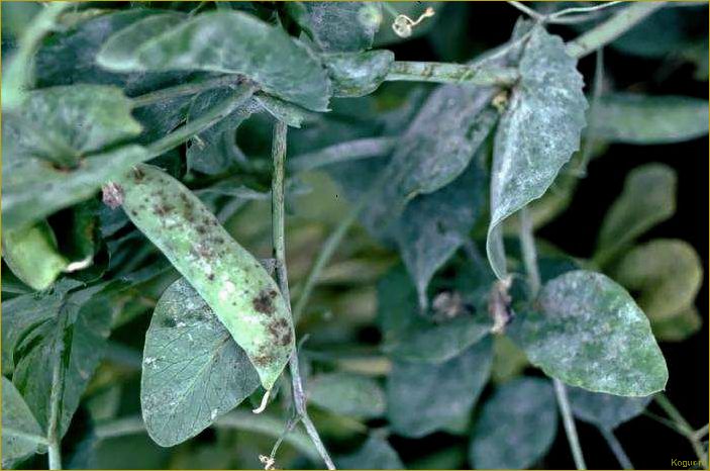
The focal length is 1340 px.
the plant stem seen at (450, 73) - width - 0.2 inches
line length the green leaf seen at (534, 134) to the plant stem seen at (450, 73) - 1.1 inches
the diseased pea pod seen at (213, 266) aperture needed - 0.6 inches
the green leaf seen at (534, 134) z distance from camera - 14.5 inches
